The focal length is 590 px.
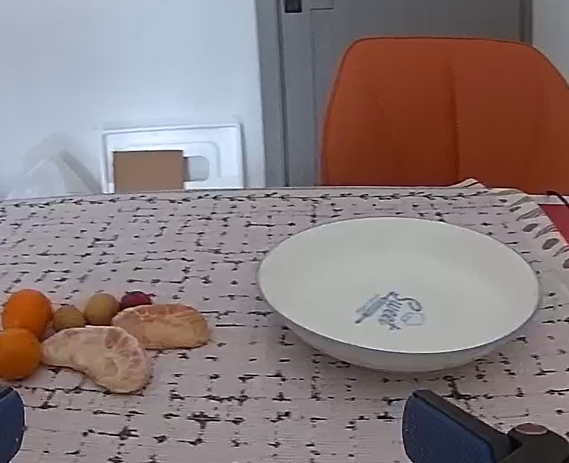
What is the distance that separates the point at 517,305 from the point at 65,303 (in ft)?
1.140

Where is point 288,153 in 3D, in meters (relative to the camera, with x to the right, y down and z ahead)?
(0.016, -0.255, 1.931)

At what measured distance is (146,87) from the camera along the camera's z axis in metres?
1.869

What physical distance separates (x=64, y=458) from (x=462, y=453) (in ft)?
0.870

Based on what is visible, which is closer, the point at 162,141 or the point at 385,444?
the point at 385,444

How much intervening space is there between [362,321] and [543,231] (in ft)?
0.810

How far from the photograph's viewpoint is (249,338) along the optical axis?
0.417m

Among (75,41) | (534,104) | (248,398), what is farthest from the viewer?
(75,41)

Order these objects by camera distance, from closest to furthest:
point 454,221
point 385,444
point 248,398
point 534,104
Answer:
1. point 385,444
2. point 248,398
3. point 454,221
4. point 534,104

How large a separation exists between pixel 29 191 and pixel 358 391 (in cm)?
168.9

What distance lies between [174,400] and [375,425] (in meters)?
0.125

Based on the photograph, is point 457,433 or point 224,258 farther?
point 224,258

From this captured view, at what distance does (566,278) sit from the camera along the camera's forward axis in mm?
468

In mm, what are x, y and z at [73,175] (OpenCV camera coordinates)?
(-693, -189, 1873)

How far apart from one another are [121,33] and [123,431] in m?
1.711

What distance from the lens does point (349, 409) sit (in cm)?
34.5

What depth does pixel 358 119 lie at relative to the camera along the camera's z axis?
0.887 metres

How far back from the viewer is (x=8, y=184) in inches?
78.67

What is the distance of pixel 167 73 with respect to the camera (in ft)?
6.071

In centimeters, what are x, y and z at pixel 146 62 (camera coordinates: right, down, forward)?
(-43.7, -55.1, 183.7)

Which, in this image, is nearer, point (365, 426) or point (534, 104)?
point (365, 426)

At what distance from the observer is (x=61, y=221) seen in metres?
0.636

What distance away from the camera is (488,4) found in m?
1.730
